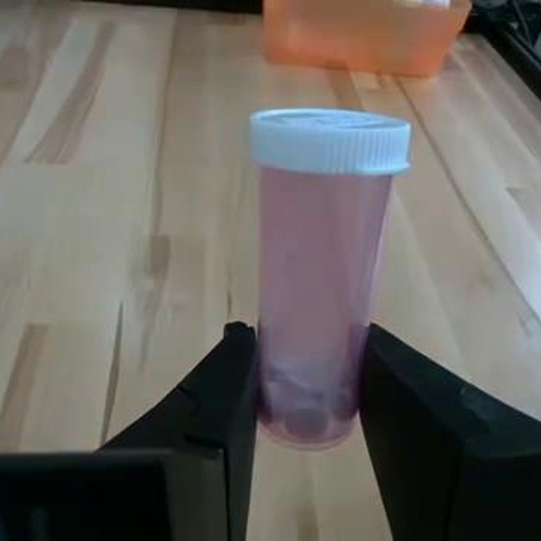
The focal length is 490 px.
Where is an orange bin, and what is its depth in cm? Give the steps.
Pixel: (388, 36)
Edge pixels: (265, 38), (454, 38)
Span in the image = 454 - 265 = 189 px
Physical span: about 16.9 cm
Depth = focal length * physical span / span in the image = 490 * 16.9 / 189 = 43.8 cm
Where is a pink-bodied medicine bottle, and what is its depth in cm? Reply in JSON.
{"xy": [328, 152], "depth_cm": 7.1}
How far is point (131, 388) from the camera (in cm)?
22.1
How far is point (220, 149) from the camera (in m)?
0.351
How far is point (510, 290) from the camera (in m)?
0.288
